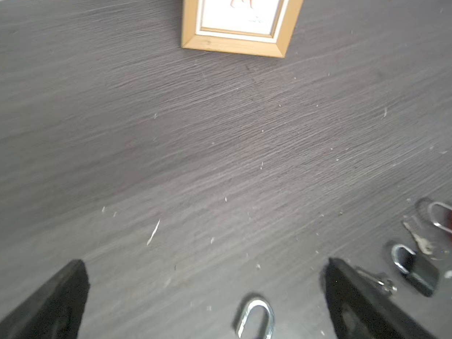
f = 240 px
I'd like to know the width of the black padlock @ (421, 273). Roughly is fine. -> About 0.03 m
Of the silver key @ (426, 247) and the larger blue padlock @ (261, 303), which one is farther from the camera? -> The silver key
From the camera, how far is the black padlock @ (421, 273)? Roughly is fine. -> About 0.26 m
